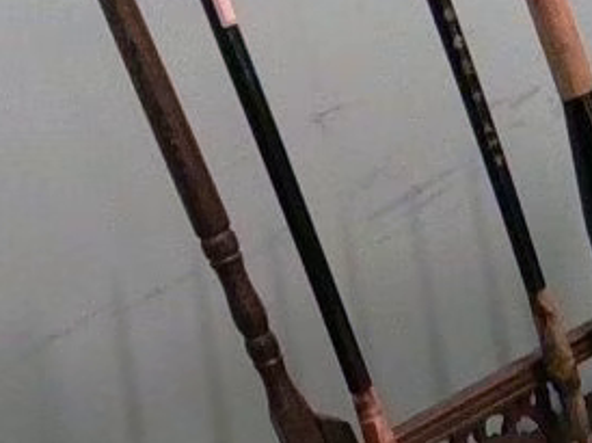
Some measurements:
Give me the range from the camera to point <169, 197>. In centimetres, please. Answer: 38.6 centimetres.
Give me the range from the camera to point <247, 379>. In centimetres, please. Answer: 40.5 centimetres.
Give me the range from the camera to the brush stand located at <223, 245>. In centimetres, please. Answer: 24.6 centimetres.
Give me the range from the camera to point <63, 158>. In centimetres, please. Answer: 36.5 centimetres.
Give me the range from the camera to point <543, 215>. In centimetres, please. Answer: 47.0 centimetres.
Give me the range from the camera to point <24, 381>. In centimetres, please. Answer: 36.2 centimetres.
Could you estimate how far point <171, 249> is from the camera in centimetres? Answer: 38.8 centimetres.
